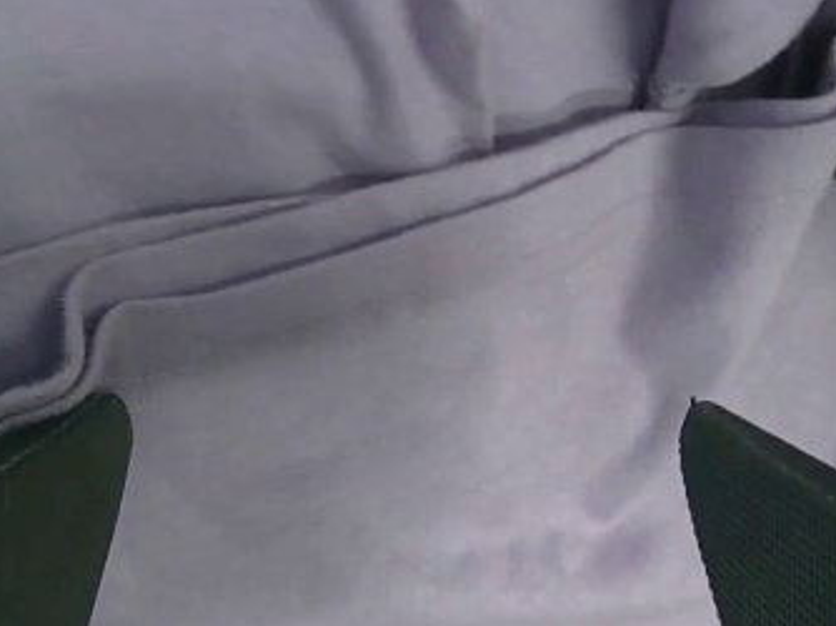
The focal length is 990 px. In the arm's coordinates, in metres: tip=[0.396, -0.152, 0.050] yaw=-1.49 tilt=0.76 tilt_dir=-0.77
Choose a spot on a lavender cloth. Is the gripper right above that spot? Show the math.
Lavender cloth: at (356, 81)
Going straight down, the gripper lands at: (324, 370)
Error right in the image ≈ 0.006 m
Error up in the image ≈ 0.049 m
Image right, in the arm's axes = (cos(yaw), sin(yaw)) = (cos(-1.49), sin(-1.49)) = (0.081, -0.997)
Image up, in the arm's axes = (-sin(yaw), cos(yaw)) = (0.997, 0.081)
Move = error right * image right + error up * image up = 0.006 * (0.081, -0.997) + 0.049 * (0.997, 0.081) = (0.049, -0.002) m
Target = tip + move = (0.396, -0.152) + (0.049, -0.002) = (0.445, -0.154) m
Length of the move = sqrt(0.049^2 + (-0.002)^2) = 0.049 m
Lined up (within 0.02 m)? 0.049 >= 0.02, so no
